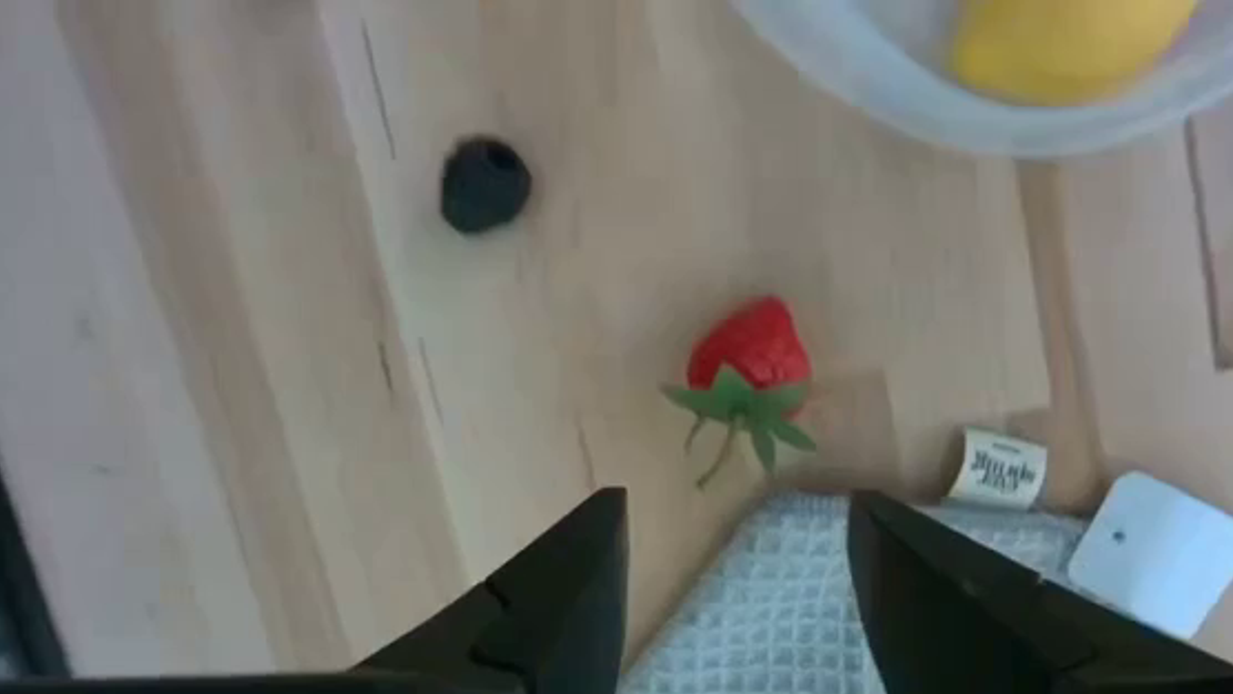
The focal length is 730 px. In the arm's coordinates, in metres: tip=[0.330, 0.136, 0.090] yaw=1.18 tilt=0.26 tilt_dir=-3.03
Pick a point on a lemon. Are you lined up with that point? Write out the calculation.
Lemon: at (1043, 52)
Spot straight below the gripper: (772, 418)
Error right in the picture ≈ 0.059 m
Error up in the picture ≈ 0.088 m
Picture right, in the arm's axes = (cos(yaw), sin(yaw)) = (cos(1.18), sin(1.18)) = (0.381, 0.925)
Picture up, in the arm's axes = (-sin(yaw), cos(yaw)) = (-0.925, 0.381)
Move = error right × picture right + error up × picture up = 0.059 × (0.381, 0.925) + 0.088 × (-0.925, 0.381) = (-0.059, 0.088) m
Target = tip + move = (0.330, 0.136) + (-0.059, 0.088) = (0.271, 0.224) m
Distance to move = √((-0.059)² + 0.088²) = 0.106 m
Lined up (within 0.02 m)? 0.106 ≥ 0.02, so no
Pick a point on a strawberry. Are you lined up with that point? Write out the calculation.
Strawberry: at (748, 364)
Spot straight below the gripper: (772, 418)
Error right in the picture ≈ -0.006 m
Error up in the picture ≈ 0.016 m
Picture right, in the arm's axes = (cos(yaw), sin(yaw)) = (cos(1.18), sin(1.18)) = (0.381, 0.925)
Picture up, in the arm's axes = (-sin(yaw), cos(yaw)) = (-0.925, 0.381)
Move = error right × picture right + error up × picture up = -0.006 × (0.381, 0.925) + 0.016 × (-0.925, 0.381) = (-0.017, 0.001) m
Target = tip + move = (0.330, 0.136) + (-0.017, 0.001) = (0.313, 0.137) m
Distance to move = √((-0.017)² + 0.001²) = 0.017 m
Lined up (within 0.02 m)? 0.017 < 0.02, so yes
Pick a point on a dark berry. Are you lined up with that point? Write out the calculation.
Dark berry: at (486, 180)
Spot straight below the gripper: (772, 418)
Error right in the picture ≈ -0.076 m
Error up in the picture ≈ 0.064 m
Picture right, in the arm's axes = (cos(yaw), sin(yaw)) = (cos(1.18), sin(1.18)) = (0.381, 0.925)
Picture up, in the arm's axes = (-sin(yaw), cos(yaw)) = (-0.925, 0.381)
Move = error right × picture right + error up × picture up = -0.076 × (0.381, 0.925) + 0.064 × (-0.925, 0.381) = (-0.088, -0.046) m
Target = tip + move = (0.330, 0.136) + (-0.088, -0.046) = (0.242, 0.090) m
Distance to move = √((-0.088)² + (-0.046)²) = 0.099 m
Lined up (within 0.02 m)? 0.099 ≥ 0.02, so no
